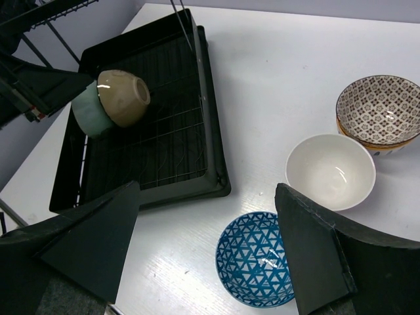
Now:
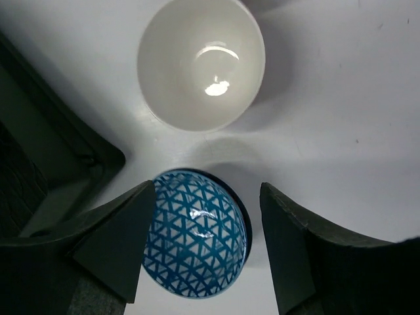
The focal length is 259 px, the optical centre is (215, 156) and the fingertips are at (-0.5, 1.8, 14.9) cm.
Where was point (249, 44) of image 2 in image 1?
[361, 181]
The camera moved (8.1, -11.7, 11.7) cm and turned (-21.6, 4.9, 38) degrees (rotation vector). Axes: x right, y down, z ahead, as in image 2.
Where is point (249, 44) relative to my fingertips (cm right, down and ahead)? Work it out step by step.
Match in image 1: (361, 181)
Lens distortion: small
Without the rotation = (361, 181) rotated by (21.6, -4.9, -38) degrees = (299, -7)
Shift in y = -7 - 44 = -51 px
Pixels from centre = -7 - 156 = -163 px
Depth = (focal length * move down - pixels from centre * move ahead) / shift = (259 * (-11.7) - (-163) * 11.7) / (-51) = (-3030.3 - (-1907.1)) / (-51) = -1123.2 / (-51) = 22.0 cm
Right of the camera = (x - centre x) * depth / focal length = (249 - 215) * 22.0 / 259 = 2.9 cm
Down from the camera = (y - centre y) * depth / focal length = (44 - 156) * 22.0 / 259 = -9.5 cm
From the fingertips = (right, down, depth) - fingertips = (2.9, -9.5, 22.0) - (-0.5, 1.8, 14.9) = (3.4, -11.3, 7.1) cm
Between the fingers? no
